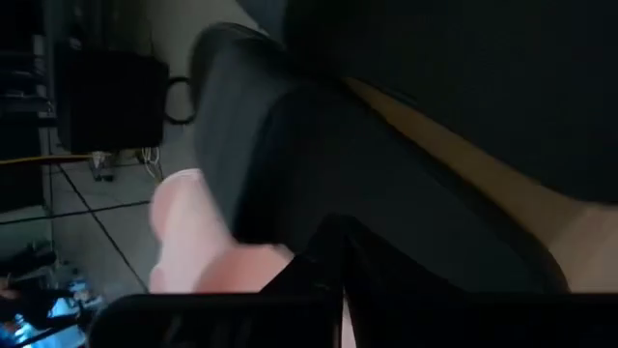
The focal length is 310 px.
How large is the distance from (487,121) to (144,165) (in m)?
2.554

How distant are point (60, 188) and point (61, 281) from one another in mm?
1079

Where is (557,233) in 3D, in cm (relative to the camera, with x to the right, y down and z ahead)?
(18.5, 4.3, 23.2)

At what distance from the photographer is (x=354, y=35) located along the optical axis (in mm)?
302

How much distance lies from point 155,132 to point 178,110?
355 millimetres

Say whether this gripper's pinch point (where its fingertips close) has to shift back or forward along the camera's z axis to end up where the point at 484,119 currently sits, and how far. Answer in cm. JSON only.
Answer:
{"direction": "forward", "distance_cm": 13.7}

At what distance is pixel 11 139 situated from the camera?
2308 mm

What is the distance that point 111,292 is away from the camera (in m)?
3.150

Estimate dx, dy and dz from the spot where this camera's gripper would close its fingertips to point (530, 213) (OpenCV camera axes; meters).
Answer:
(0.160, 0.009, 0.131)

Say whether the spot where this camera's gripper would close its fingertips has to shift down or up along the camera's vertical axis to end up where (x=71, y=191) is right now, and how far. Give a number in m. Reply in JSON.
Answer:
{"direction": "down", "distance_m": 0.138}

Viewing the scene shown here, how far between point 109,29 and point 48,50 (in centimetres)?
57.4

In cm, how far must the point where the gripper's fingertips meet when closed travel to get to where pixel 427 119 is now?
20.0

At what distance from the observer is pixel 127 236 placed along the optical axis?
2.769m

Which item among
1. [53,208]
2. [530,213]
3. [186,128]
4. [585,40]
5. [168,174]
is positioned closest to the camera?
[585,40]

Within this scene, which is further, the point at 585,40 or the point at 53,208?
the point at 53,208

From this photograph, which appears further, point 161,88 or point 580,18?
point 161,88

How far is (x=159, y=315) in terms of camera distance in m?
0.035

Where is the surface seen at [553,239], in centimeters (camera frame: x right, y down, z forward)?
(18.4, 4.7, 23.5)

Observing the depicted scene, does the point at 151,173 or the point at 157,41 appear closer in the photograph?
the point at 157,41

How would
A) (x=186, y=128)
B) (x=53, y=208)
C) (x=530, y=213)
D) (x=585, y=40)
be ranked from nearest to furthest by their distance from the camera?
1. (x=585, y=40)
2. (x=530, y=213)
3. (x=186, y=128)
4. (x=53, y=208)

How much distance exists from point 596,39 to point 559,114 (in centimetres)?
4.9

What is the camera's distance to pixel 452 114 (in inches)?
10.24

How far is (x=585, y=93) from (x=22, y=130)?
3.187m

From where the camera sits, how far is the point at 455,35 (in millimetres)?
252

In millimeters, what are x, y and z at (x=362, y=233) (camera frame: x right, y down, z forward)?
(14, 16, 88)

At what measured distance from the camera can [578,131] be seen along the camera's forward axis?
0.692ft

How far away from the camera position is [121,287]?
2982 millimetres
